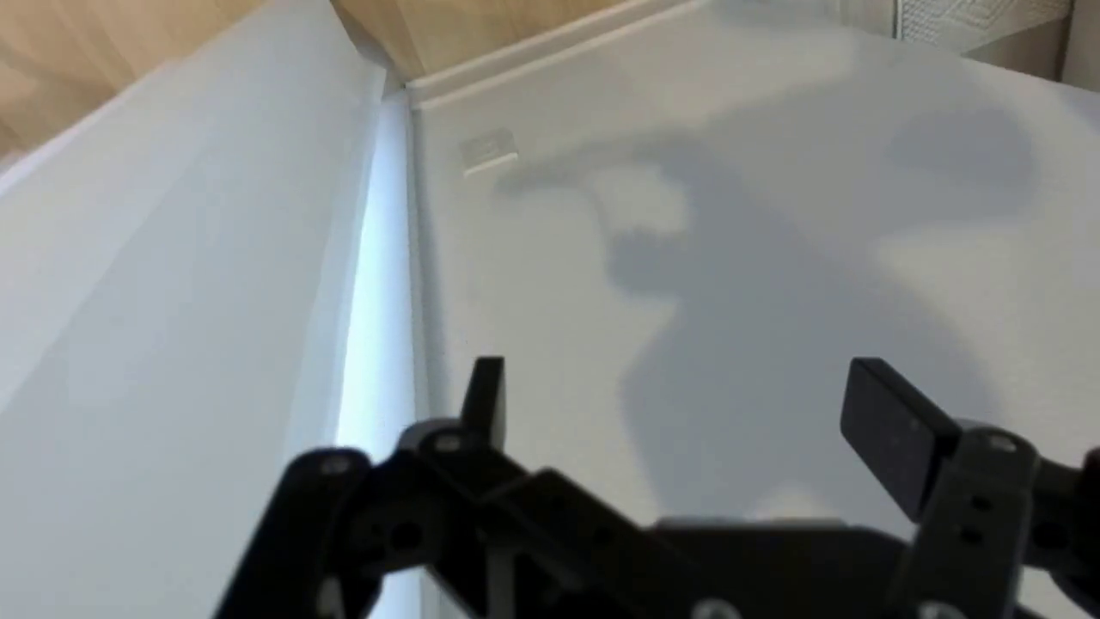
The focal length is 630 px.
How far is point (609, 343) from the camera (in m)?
0.420
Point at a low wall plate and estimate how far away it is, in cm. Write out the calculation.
Pixel: (488, 151)
Endpoints: (462, 158), (514, 141)
Size in the image = √((514 - 462)² + (158 - 141)²) = 55 px
Physical size ≈ 6.6 cm
Depth = focal length · physical size / size in the image = 630 · 6.6 / 55 = 75.6 cm
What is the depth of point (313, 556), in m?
0.086
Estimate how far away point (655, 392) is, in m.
0.373
